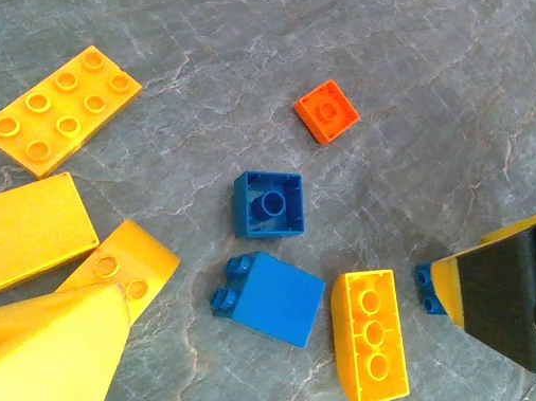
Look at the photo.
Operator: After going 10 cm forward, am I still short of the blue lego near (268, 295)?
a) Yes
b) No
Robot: b
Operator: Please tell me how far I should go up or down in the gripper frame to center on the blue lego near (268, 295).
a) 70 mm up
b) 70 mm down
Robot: b
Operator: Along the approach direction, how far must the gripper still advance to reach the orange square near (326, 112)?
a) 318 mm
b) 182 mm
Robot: b
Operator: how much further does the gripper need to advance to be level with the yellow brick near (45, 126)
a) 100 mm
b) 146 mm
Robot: a
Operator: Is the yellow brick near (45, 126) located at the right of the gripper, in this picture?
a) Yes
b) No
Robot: b
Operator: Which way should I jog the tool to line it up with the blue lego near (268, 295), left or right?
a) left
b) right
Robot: a
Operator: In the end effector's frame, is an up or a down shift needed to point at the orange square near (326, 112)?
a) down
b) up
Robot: a
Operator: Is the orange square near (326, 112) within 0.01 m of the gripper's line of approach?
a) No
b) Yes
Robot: a
